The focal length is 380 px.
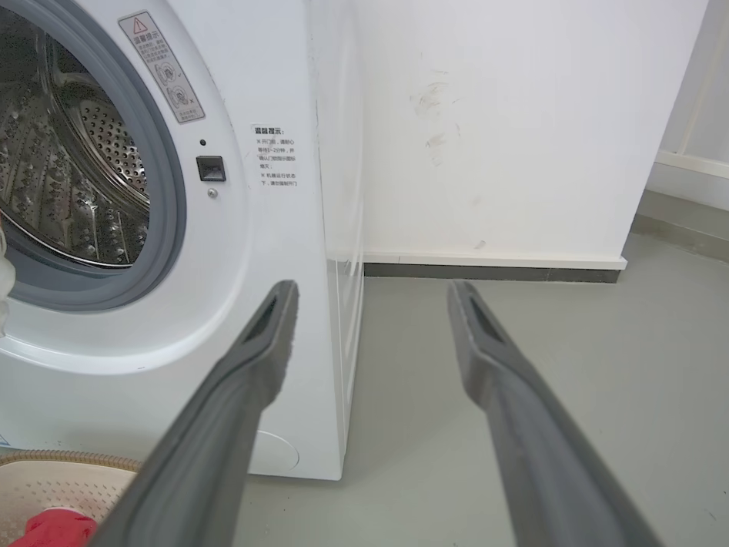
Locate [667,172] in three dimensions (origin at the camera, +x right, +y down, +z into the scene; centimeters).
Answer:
(112.2, -37.6, 136.4)

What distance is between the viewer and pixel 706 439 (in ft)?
2.023

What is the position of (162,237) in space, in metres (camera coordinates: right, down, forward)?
(-0.200, -0.036, 0.375)

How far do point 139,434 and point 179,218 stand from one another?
356 millimetres

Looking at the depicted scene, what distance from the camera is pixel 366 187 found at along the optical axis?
0.950 metres

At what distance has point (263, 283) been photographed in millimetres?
372

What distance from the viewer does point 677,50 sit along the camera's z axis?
2.477 ft

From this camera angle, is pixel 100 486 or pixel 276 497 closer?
pixel 100 486

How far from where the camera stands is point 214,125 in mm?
315

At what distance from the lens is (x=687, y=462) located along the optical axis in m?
0.584

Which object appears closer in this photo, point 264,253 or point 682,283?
point 264,253

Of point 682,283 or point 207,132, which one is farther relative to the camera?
point 682,283

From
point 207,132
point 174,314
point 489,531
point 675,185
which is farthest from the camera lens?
point 675,185

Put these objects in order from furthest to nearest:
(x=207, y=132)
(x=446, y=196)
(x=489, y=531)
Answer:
(x=446, y=196) → (x=489, y=531) → (x=207, y=132)

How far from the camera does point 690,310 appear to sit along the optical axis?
0.908m

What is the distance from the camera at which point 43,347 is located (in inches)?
18.70

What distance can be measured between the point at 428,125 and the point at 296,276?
0.641m

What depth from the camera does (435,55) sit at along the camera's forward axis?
0.791 meters

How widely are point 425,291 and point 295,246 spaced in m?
0.710

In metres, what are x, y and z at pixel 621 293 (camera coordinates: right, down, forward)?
(0.676, 0.050, 0.983)

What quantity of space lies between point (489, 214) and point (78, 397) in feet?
2.924

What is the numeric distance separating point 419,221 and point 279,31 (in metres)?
0.754

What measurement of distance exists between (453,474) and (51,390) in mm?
583
